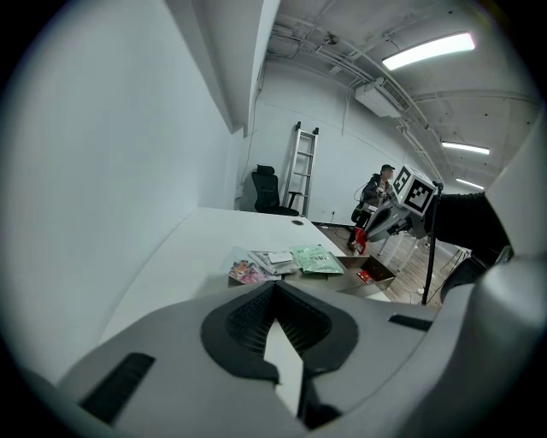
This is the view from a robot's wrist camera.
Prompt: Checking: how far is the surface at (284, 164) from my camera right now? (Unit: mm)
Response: about 2217 mm

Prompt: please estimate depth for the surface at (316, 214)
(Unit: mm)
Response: about 2700 mm

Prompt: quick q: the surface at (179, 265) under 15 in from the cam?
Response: yes

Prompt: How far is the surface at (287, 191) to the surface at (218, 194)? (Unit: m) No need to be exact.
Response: about 1.36 m

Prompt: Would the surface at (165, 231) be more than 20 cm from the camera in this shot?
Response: yes

